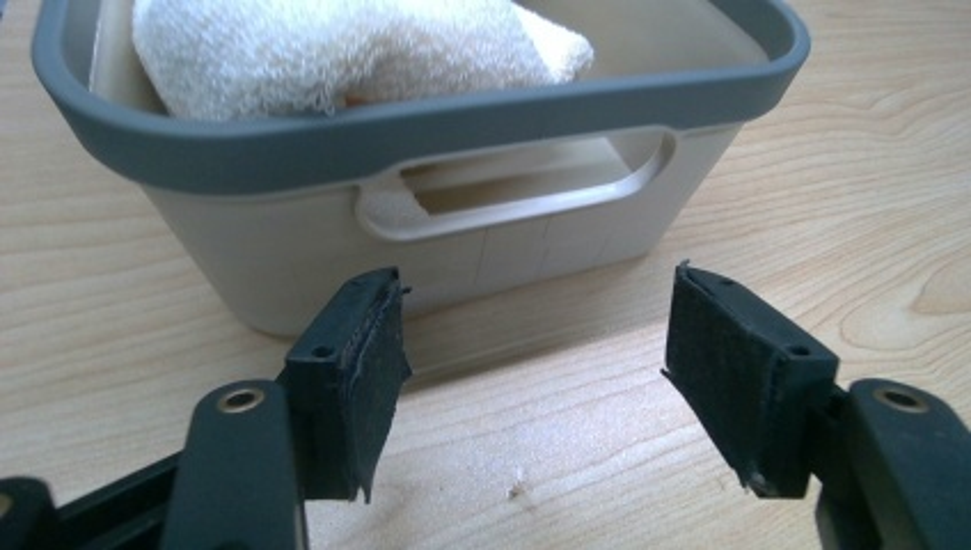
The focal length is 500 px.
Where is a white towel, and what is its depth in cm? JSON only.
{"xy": [243, 58], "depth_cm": 9.0}
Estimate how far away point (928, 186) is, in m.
0.261
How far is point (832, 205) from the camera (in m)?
0.242
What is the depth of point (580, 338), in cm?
17.9
